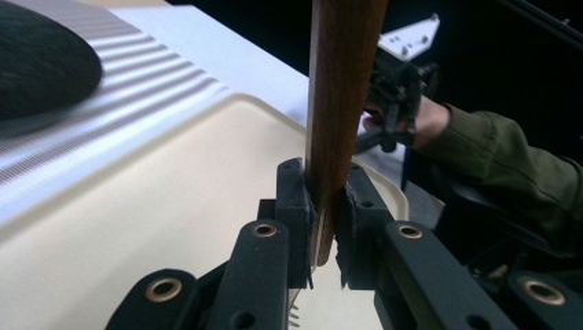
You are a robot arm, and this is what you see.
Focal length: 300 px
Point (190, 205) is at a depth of 0.25m.
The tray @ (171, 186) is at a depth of 0.25m.
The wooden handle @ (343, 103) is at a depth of 0.07m.
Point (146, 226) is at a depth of 0.22m.
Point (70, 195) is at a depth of 0.20m.
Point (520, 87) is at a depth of 1.06m.
